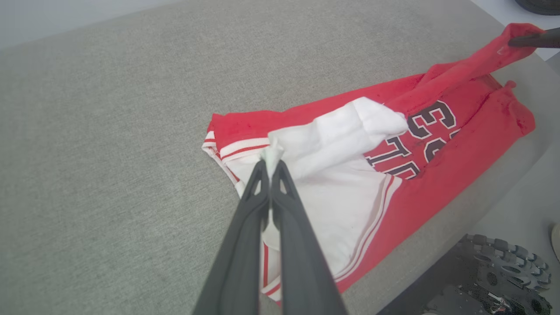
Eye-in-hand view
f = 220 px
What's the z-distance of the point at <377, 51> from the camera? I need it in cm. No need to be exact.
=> 32 centimetres
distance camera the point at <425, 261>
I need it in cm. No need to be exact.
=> 23 centimetres
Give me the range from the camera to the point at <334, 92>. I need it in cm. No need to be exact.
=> 28 centimetres
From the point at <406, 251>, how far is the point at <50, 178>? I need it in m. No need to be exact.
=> 0.37 metres
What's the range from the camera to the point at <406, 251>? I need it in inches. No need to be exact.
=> 9 inches
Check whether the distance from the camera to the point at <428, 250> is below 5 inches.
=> No
